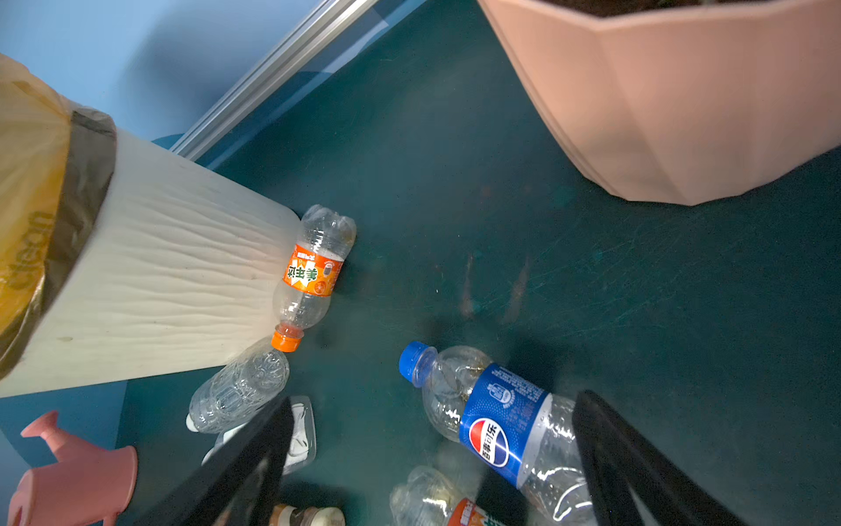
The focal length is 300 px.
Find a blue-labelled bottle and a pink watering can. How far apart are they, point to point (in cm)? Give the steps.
Blue-labelled bottle: at (489, 410), depth ≈ 18.8 cm
Pink watering can: at (77, 492), depth ≈ 45.0 cm
Offset in the image plane ≈ 62.0 cm
Depth offset = 45.0 − 18.8 = 26.2 cm
Distance = √(offset in the image plane² + depth offset²) = √(62.0² + 26.2²) = 67.3 cm
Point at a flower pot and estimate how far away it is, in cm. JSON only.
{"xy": [684, 101], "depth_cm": 9.0}
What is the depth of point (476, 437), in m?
0.19
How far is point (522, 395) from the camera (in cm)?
18.8
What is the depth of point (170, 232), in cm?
26.4
